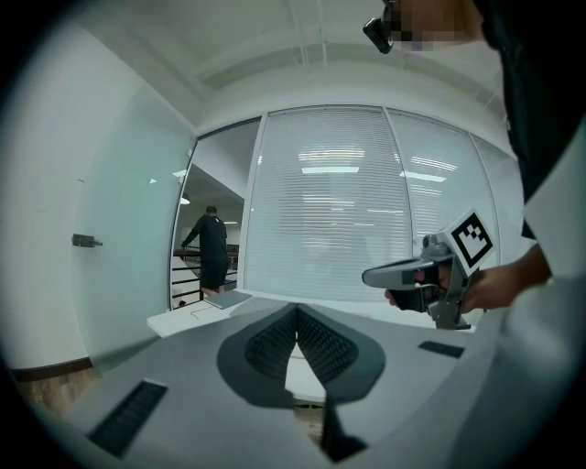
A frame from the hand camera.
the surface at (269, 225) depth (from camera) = 89.7 cm.
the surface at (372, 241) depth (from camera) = 75.4 cm.
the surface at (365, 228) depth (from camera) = 77.1 cm.
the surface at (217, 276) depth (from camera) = 165.4 cm.
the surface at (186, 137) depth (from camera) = 109.7 cm.
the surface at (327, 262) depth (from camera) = 79.5 cm.
